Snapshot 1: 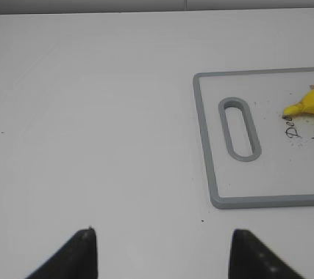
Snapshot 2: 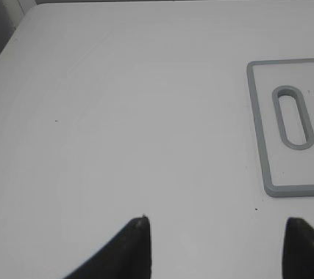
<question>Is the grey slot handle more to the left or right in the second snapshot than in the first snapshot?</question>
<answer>right</answer>
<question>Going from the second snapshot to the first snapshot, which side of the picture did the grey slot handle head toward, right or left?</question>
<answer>left</answer>
